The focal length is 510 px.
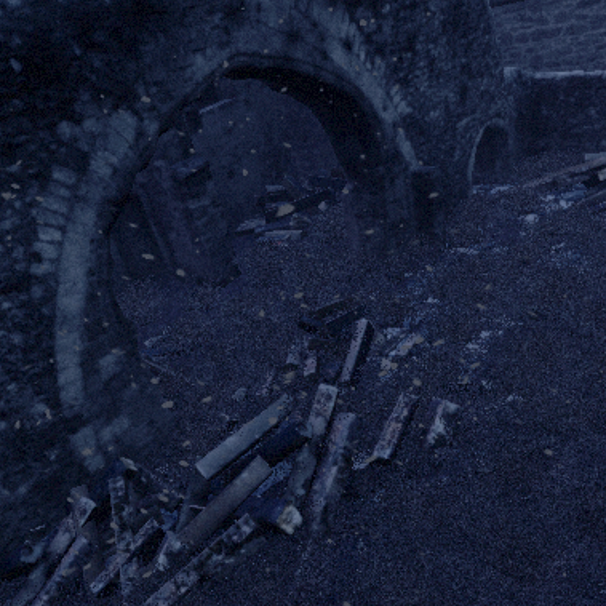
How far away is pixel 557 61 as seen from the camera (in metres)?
12.3

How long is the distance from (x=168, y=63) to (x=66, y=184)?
152 cm

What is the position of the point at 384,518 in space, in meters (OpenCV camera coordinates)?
(0.70, 1.92, 4.44)

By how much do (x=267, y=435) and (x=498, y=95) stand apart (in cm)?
747

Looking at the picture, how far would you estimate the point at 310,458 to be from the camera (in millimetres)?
4982

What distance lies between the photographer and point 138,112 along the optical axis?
480cm

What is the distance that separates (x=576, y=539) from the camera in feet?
13.0

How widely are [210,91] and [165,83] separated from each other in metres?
6.57

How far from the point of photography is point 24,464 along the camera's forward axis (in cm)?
454

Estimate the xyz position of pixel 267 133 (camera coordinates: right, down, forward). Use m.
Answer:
(-0.88, -3.78, 12.00)

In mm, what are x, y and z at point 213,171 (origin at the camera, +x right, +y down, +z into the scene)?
(-1940, -2699, 10910)

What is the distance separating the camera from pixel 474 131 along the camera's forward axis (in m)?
9.32

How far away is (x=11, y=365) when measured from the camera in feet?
14.1

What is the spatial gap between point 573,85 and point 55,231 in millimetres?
9467

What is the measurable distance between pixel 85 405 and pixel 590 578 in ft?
14.7

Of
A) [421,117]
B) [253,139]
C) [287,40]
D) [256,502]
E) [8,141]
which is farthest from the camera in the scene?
[253,139]

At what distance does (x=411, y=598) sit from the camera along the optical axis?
11.7ft

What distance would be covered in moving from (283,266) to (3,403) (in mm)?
5594

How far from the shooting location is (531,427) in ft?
16.8

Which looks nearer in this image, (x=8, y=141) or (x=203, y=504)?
(x=8, y=141)

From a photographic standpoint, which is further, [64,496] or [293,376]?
[293,376]

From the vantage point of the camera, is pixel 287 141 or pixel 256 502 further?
pixel 287 141

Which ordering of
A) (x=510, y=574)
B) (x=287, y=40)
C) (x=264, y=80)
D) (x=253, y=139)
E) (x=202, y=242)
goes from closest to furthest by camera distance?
1. (x=510, y=574)
2. (x=287, y=40)
3. (x=264, y=80)
4. (x=202, y=242)
5. (x=253, y=139)
